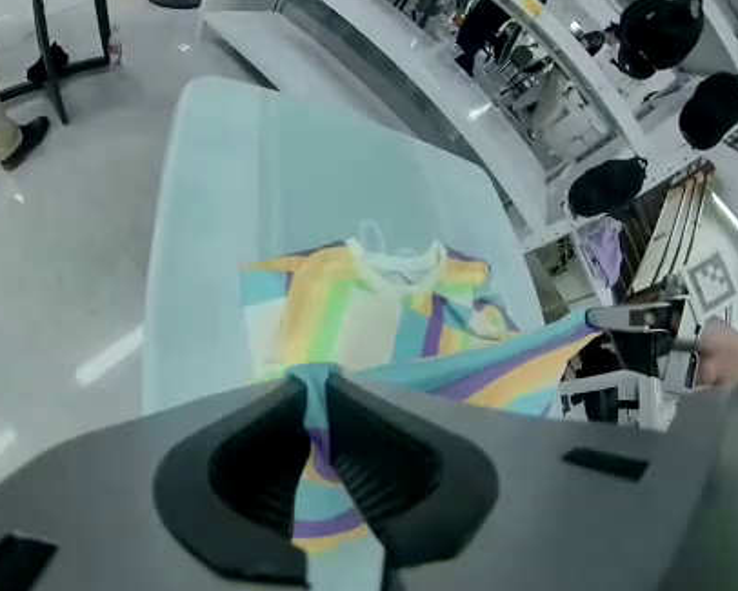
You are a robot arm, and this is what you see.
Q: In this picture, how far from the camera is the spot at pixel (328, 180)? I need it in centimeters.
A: 30.3
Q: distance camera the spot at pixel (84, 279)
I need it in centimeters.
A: 53.5
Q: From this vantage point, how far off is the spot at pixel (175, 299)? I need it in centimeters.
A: 17.5
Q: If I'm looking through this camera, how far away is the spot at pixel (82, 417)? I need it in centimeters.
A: 47.7
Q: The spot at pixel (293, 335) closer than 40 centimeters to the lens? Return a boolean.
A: True
